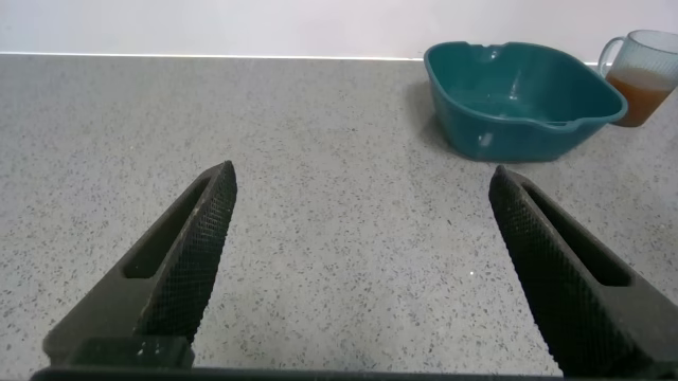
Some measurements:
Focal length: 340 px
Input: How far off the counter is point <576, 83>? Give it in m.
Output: Around 0.063m.
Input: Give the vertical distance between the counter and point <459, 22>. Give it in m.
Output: Around 0.067m.
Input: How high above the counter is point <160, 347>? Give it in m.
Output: Around 0.202m.
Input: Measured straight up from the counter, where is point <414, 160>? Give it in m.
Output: Around 0.000m.
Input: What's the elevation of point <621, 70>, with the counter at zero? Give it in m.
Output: Around 0.072m.
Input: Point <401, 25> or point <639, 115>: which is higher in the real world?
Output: Point <401, 25>.
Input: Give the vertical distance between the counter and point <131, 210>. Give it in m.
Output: Around 0.000m.
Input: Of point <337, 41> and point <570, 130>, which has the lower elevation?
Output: Point <337, 41>.
